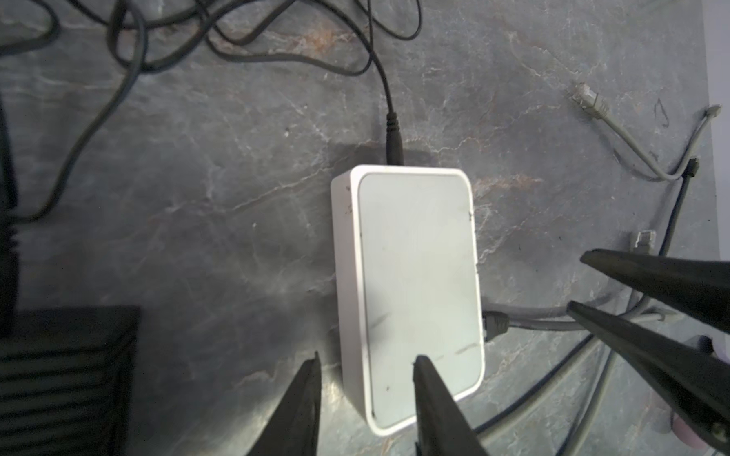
lens-to-spot at <179, 244> distance (centimetres) = 10.0
lens-to-grey plug at <497, 322> distance (centimetres) = 16.5
lens-to-black power plug at <395, 143> distance (centimetres) = 13.8
lens-to-switch at <413, 283> distance (centimetres) = 12.2
